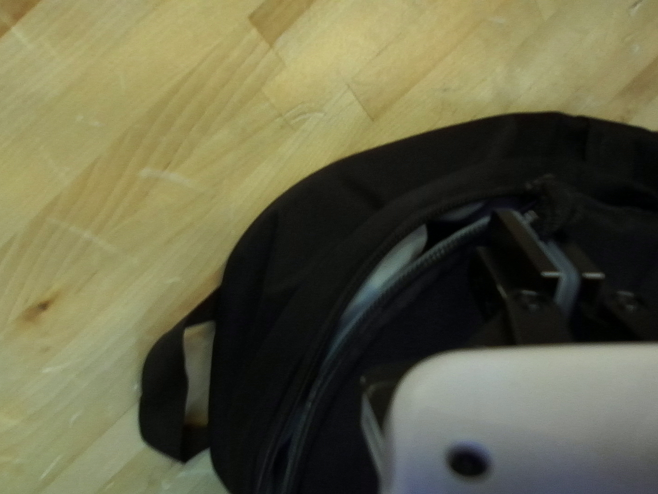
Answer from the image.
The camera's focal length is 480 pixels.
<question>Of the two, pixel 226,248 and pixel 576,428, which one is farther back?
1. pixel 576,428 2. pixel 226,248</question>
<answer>2</answer>
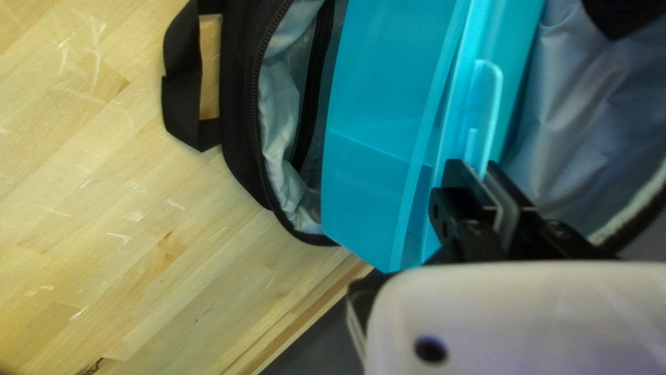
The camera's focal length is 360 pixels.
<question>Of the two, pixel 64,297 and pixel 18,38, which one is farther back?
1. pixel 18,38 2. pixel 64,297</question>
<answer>2</answer>
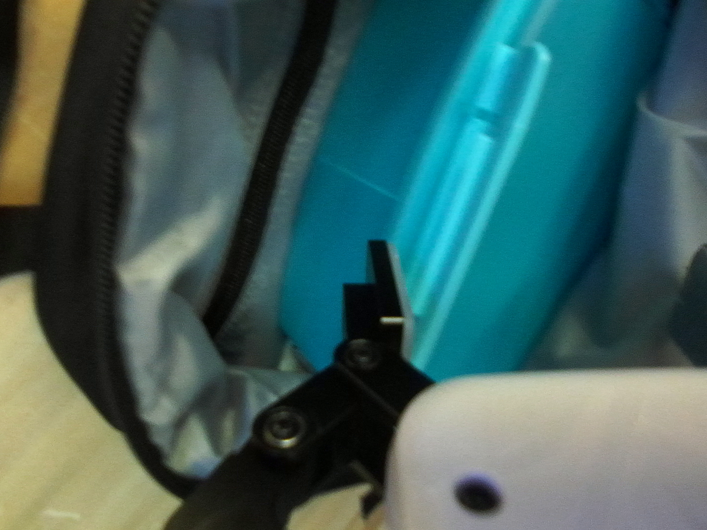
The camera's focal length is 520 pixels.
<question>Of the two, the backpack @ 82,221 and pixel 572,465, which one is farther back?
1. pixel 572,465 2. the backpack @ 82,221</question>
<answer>2</answer>
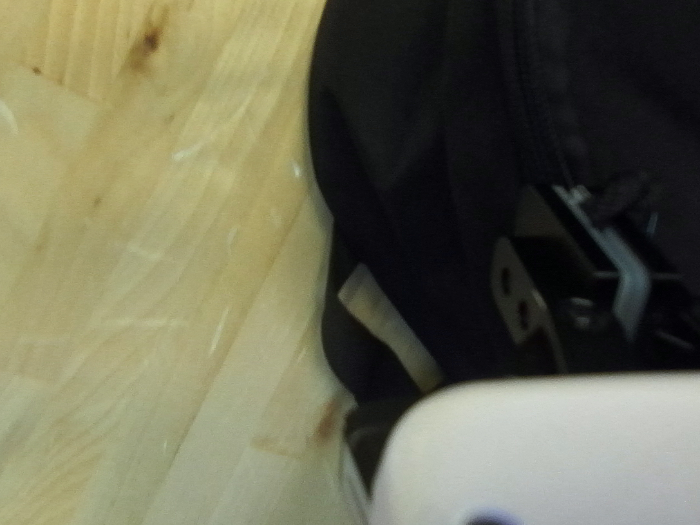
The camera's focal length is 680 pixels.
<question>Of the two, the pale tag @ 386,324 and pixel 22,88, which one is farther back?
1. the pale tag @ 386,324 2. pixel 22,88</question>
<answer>1</answer>
